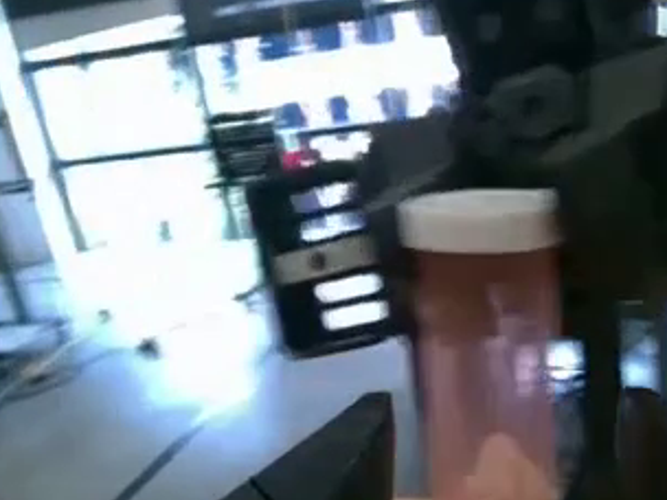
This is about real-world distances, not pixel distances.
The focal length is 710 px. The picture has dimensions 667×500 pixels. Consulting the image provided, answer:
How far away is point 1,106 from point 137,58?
92.5 centimetres

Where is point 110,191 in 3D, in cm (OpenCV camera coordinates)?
(-150.2, -38.8, 520.3)

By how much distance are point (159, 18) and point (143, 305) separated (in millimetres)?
1867

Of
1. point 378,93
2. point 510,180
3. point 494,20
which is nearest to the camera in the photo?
point 510,180

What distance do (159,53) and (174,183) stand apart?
0.833 metres

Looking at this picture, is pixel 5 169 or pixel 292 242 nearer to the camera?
pixel 292 242

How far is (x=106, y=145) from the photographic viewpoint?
511.9 centimetres

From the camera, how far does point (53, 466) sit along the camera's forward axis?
10.211ft

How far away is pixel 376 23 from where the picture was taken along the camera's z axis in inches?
172.93

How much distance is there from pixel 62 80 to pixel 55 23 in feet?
1.173

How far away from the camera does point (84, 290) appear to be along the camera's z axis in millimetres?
5198

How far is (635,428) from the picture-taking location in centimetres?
9.0

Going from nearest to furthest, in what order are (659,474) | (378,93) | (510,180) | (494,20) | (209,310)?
(659,474), (510,180), (494,20), (378,93), (209,310)

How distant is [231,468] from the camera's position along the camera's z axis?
279.7cm

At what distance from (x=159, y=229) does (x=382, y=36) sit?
204.5cm

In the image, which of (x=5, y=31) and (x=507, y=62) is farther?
(x=5, y=31)

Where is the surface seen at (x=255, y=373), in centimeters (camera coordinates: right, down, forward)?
(-38.3, 63.6, 368.4)

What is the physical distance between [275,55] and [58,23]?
148.7 centimetres

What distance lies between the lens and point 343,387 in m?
3.327

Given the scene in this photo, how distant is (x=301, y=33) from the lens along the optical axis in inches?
179.20

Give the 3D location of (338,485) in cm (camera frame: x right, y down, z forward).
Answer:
(0.1, 2.4, 7.2)

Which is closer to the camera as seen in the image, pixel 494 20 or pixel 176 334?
pixel 494 20

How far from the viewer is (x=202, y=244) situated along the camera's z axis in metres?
5.112
